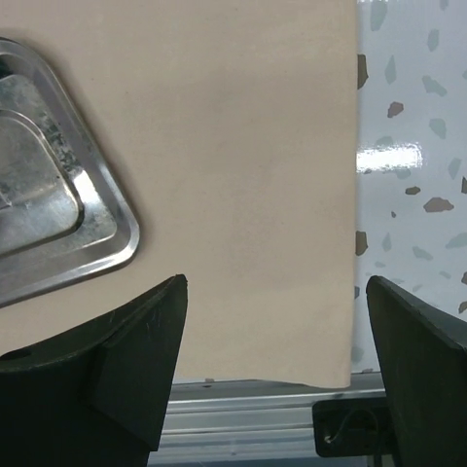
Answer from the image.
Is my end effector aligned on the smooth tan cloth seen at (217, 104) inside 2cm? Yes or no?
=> No
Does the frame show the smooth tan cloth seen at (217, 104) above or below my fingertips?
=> Above
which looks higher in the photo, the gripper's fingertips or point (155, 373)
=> The gripper's fingertips
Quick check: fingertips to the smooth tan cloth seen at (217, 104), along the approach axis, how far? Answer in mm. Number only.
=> 140
